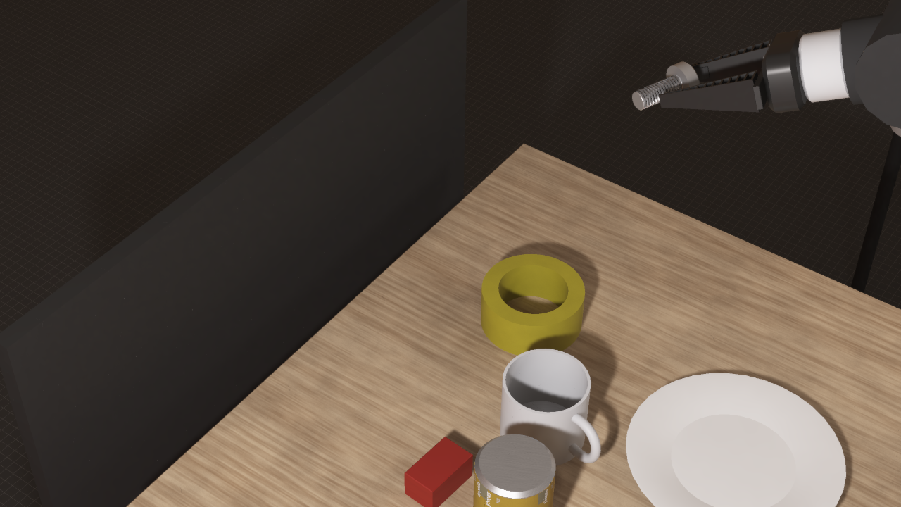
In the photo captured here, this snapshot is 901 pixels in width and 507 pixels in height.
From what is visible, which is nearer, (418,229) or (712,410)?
(712,410)

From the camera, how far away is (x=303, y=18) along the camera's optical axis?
3.681 meters

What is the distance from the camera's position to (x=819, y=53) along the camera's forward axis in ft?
4.324

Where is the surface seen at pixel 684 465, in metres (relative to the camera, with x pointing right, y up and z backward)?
(0.234, -0.213, -1.428)

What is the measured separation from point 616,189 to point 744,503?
486mm

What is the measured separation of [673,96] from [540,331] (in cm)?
29.9

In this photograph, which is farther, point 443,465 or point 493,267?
point 493,267

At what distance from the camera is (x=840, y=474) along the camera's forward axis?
140.6 centimetres

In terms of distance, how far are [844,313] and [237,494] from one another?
69.8cm

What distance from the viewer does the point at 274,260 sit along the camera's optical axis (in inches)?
63.84

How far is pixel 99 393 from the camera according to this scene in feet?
4.754

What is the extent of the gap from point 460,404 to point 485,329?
106 mm

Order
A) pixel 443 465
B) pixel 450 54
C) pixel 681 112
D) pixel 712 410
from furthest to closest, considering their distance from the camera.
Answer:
1. pixel 681 112
2. pixel 450 54
3. pixel 712 410
4. pixel 443 465

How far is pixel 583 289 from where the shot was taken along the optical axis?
5.082 feet

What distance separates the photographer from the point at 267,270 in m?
1.618

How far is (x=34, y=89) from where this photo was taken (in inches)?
135.67

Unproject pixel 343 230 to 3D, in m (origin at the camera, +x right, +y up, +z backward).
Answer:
(-0.129, 0.028, -1.726)

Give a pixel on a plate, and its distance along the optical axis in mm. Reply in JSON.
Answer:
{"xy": [733, 446], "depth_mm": 1446}
